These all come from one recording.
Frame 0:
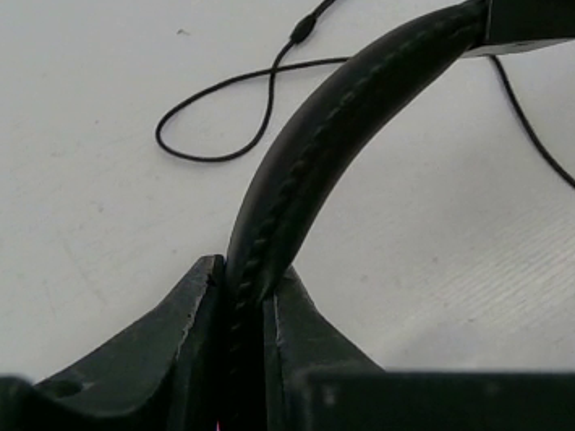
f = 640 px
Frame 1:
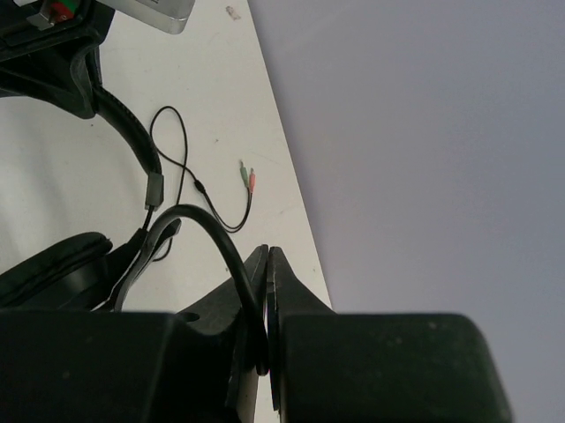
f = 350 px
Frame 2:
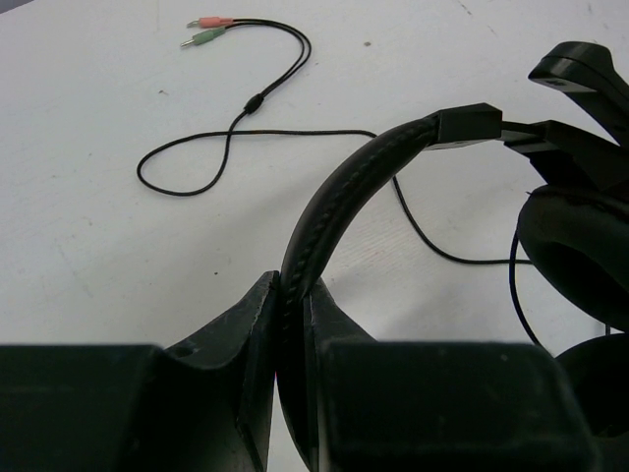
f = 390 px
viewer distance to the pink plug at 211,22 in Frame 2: 385 millimetres.
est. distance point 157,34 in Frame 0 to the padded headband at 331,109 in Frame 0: 371 millimetres.
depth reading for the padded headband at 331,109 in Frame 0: 121 millimetres.
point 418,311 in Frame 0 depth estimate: 356 millimetres.
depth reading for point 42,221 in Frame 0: 427 millimetres.
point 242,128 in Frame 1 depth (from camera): 605 millimetres.
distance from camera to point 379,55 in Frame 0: 123 millimetres.
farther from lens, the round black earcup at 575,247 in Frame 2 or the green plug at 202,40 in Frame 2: The green plug.
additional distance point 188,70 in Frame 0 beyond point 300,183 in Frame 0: 324 millimetres.
